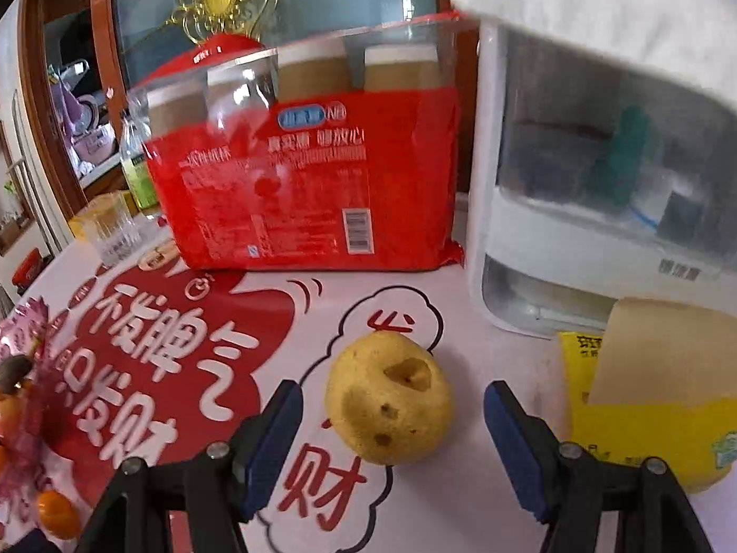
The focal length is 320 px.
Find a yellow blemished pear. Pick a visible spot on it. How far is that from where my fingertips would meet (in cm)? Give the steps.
Where the fingertips would meet: at (396, 389), depth: about 12.9 cm
Yellow blemished pear: at (387, 397), depth: about 14.2 cm
Ahead = object depth - fingertip depth = 14.2 - 12.9 = 1.3 cm
Right of the fingertips: about -0.4 cm
Down from the fingertips: about 0.7 cm
Straight-line distance = sqrt(ahead^2 + right^2 + down^2) = sqrt(1.3^2 + (-0.4)^2 + 0.7^2) = 1.5 cm
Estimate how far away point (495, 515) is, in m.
0.144
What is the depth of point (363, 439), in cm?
13.8
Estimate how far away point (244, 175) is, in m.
0.222
